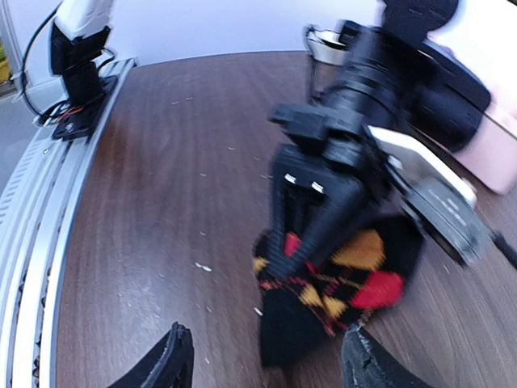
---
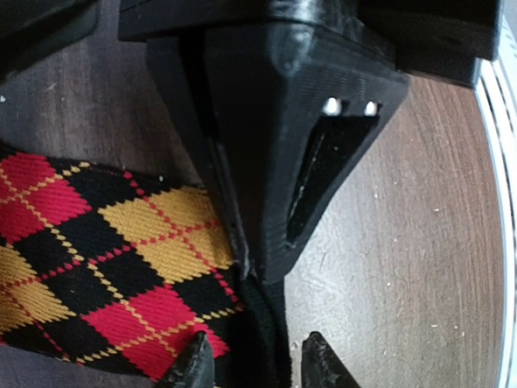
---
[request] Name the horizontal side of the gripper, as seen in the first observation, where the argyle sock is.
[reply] right
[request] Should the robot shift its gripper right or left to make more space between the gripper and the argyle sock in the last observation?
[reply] right
